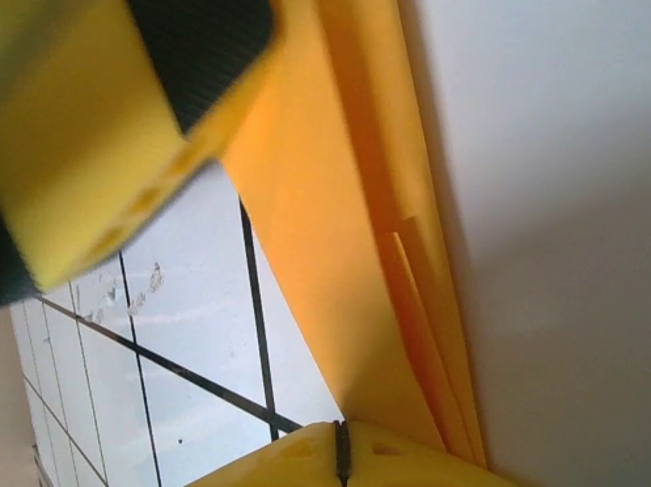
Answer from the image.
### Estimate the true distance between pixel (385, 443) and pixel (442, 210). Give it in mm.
about 37 mm

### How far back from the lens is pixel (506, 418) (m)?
about 0.07 m

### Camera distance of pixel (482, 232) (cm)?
about 7 cm

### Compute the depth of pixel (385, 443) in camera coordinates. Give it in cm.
about 8 cm

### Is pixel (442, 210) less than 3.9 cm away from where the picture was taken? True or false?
false

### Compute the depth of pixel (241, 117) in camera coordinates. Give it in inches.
about 3 in

